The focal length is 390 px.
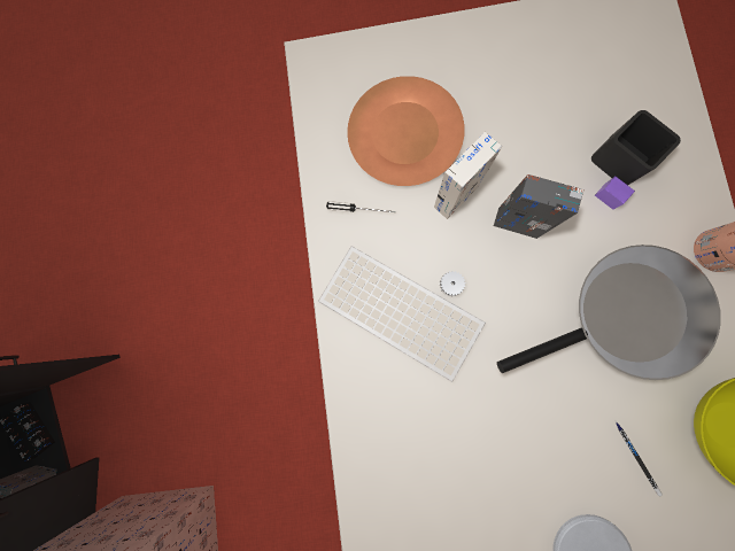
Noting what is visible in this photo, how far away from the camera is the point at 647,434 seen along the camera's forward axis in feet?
2.309

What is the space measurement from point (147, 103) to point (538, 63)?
5.102ft

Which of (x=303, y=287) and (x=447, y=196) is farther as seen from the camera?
(x=303, y=287)

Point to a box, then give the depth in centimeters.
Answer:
(466, 173), 60.4 centimeters

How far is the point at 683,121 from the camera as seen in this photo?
0.774 meters

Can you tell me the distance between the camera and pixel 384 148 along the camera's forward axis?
0.808 m

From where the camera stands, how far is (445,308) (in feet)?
2.437

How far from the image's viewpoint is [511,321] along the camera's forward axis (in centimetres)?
74.7

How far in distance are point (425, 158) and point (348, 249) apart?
9.64 inches

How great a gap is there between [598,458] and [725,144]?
1431mm

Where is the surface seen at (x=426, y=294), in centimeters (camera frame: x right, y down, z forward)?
(11.5, 3.7, 75.2)

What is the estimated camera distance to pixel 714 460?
2.185ft

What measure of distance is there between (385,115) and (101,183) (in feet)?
4.546

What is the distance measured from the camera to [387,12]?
5.294ft

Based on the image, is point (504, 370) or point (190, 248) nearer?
point (504, 370)

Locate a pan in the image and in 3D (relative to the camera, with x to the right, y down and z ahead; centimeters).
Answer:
[641,315], at (51.4, 7.4, 72.8)

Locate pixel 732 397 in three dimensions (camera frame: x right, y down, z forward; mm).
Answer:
(654, 219, 695)

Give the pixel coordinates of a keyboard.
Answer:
(402,313)

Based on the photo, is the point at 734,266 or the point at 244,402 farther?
the point at 244,402

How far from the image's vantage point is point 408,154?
802 mm

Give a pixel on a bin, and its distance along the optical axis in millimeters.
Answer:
[640,141], 752 millimeters
